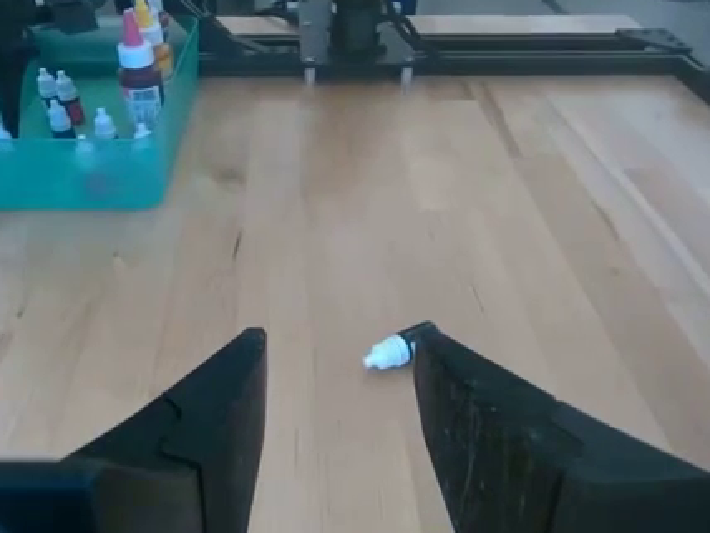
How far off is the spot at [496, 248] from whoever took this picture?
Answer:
~16.3 inches
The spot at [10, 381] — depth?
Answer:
~11.4 inches
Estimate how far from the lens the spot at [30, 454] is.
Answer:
~10.3 inches
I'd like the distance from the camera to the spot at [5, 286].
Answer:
~13.4 inches
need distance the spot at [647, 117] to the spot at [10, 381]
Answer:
~24.3 inches
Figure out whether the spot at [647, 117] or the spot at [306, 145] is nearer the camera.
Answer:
the spot at [306, 145]
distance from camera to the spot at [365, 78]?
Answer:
~23.9 inches
